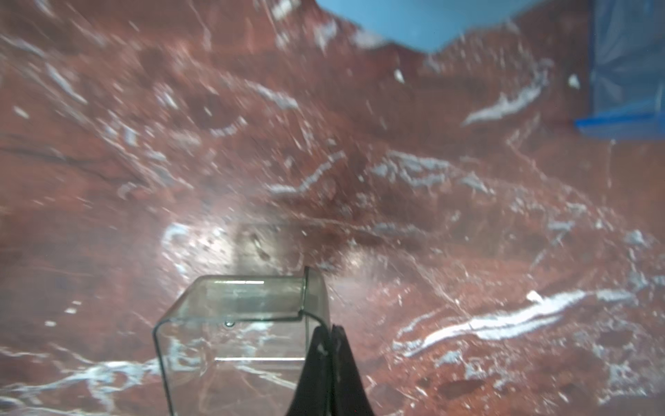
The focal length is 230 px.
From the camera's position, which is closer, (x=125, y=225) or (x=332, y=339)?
(x=332, y=339)

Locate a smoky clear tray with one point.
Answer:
(238, 324)

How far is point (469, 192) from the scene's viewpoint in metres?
0.112

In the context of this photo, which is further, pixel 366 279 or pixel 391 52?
pixel 366 279

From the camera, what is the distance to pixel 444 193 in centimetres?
11.2

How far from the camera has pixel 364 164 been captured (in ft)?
0.352

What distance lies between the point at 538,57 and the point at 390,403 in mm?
189

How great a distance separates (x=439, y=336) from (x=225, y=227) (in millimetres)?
131

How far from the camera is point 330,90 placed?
0.099 metres

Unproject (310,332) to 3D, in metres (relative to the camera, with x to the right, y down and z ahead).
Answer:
(-0.009, 0.063, 0.123)

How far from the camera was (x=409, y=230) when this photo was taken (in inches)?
4.59

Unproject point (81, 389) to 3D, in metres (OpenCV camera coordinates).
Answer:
(-0.148, 0.104, 0.141)

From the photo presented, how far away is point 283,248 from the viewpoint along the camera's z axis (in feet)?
0.387

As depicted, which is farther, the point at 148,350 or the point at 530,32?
the point at 148,350

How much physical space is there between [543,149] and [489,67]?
45mm

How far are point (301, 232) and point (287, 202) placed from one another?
1.6 cm

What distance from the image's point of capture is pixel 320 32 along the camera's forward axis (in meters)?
0.093

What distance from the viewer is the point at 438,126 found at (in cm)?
10.3
